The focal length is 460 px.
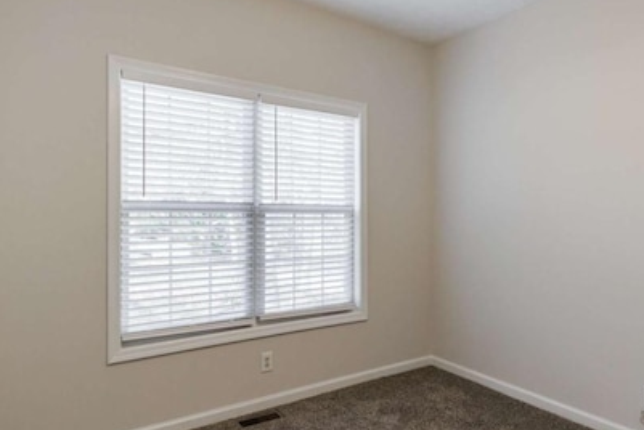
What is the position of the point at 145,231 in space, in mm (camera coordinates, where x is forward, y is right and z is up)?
(2675, -951, -97)

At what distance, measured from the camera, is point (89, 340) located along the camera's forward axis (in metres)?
2.52

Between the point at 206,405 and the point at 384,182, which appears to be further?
the point at 384,182

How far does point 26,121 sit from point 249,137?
111cm

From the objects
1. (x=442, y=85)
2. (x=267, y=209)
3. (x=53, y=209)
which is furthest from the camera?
(x=442, y=85)

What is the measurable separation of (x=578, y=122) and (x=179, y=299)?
102 inches

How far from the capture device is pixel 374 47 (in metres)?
3.44

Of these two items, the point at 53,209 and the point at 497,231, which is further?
the point at 497,231

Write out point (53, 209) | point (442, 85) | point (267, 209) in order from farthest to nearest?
point (442, 85), point (267, 209), point (53, 209)

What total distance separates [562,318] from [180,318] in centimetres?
230

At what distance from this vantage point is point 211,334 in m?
2.83

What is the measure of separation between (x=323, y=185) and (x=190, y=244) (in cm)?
99

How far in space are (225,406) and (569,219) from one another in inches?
94.5

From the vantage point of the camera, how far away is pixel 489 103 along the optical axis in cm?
321

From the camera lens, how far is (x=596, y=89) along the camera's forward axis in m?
2.49

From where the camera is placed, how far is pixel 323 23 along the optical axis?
10.6 ft

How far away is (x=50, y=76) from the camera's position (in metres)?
2.45

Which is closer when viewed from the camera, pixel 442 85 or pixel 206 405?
pixel 206 405

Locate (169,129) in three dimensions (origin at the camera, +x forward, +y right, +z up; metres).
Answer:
(2.74, -0.84, 0.48)

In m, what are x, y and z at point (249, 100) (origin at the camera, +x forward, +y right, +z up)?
(2.96, -0.43, 0.71)

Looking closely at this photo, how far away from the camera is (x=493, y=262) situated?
3149 millimetres

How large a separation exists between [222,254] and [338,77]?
1461 millimetres

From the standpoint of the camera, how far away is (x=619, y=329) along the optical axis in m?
2.36
